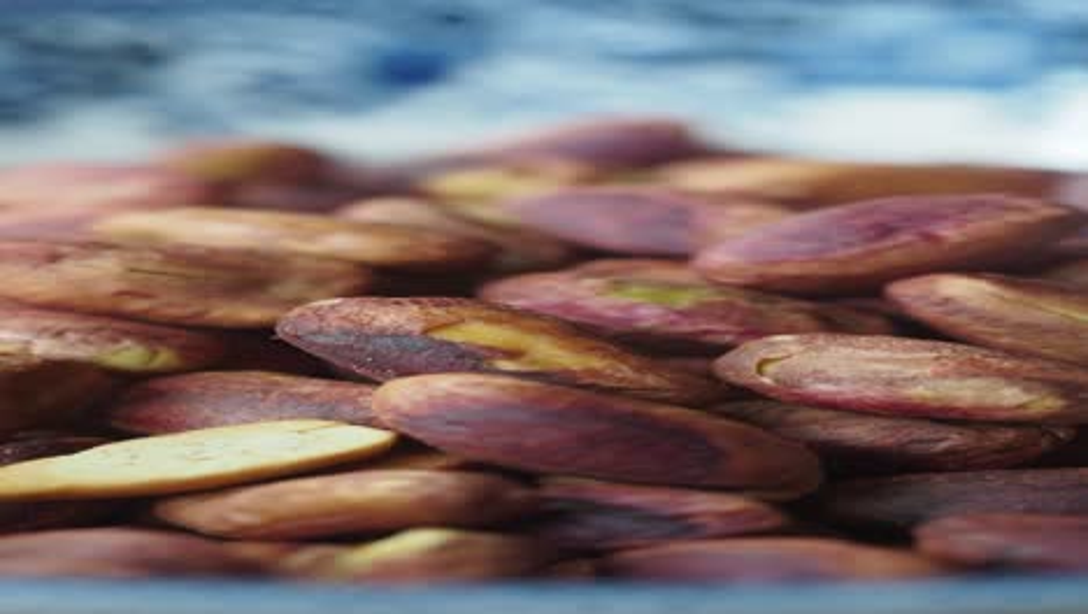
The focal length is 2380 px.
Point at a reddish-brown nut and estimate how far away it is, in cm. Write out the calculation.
Position in the image: (477, 345)
Edges: (282, 322), (719, 391)
Size in pixels = sqrt((719 - 282)**2 + (391 - 322)**2) = 442 px
Real size ~ 1.7 cm
Distance = focal length * real size / size in pixels = 2380 * 1.7 / 442 = 9.2 cm
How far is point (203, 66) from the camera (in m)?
0.115
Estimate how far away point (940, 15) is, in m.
0.113
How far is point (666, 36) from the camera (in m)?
0.114
